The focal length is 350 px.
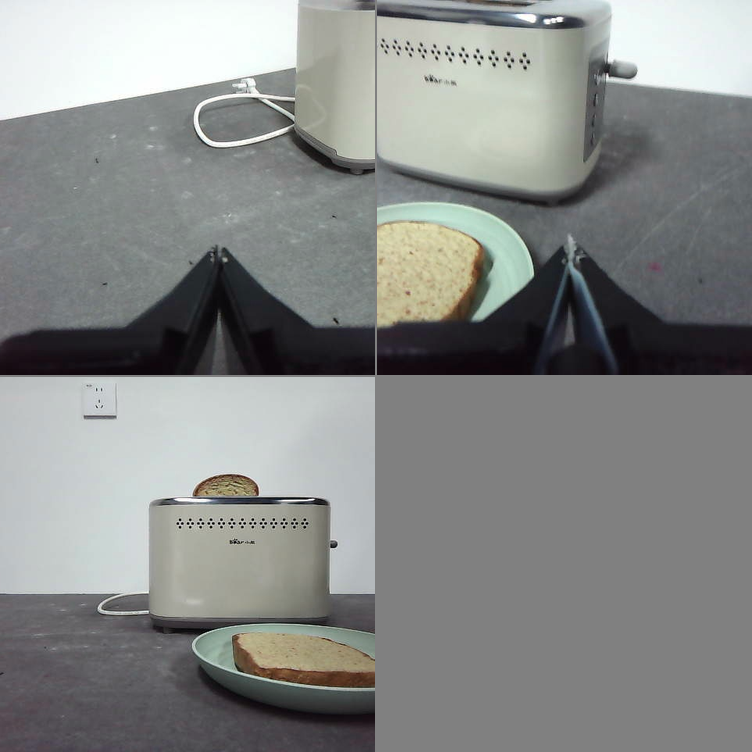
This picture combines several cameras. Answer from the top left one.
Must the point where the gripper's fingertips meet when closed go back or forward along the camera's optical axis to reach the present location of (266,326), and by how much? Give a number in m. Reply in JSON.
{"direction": "back", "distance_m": 0.055}

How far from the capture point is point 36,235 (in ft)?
1.227

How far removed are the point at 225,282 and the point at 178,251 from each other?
22.5 centimetres

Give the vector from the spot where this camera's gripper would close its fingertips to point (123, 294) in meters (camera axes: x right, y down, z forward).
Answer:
(-0.062, 0.058, 0.158)

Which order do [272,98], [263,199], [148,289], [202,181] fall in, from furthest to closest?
[272,98], [202,181], [263,199], [148,289]

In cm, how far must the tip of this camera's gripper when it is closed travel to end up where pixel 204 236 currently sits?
20.4

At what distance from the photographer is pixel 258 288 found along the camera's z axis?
96mm

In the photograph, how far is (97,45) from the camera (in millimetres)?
694

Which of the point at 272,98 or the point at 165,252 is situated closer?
the point at 165,252

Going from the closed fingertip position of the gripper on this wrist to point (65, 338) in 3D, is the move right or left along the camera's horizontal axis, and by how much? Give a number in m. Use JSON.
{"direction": "left", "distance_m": 0.030}

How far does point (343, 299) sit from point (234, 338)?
19.6 cm

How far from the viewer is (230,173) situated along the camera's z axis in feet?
1.415

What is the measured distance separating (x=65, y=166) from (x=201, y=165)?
18.9cm

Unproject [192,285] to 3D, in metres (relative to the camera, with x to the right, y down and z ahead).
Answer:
(0.001, 0.028, 0.100)

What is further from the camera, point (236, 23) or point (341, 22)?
point (236, 23)

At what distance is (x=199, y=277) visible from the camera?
105 mm

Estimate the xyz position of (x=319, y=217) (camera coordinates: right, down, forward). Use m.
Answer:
(0.128, 0.029, 0.337)

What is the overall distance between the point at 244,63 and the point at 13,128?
1.590ft

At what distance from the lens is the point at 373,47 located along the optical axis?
0.312 metres

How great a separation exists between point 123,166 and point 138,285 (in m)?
0.222

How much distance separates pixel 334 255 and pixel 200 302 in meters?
0.235

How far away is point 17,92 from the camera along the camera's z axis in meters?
0.697

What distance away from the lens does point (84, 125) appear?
24.96 inches

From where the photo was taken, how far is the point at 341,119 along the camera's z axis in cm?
36.3

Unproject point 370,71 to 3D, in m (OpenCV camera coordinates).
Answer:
(0.172, -0.110, 0.324)

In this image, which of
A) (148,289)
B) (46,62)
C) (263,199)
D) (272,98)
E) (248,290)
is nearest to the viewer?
(248,290)

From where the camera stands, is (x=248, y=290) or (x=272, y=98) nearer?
(x=248, y=290)
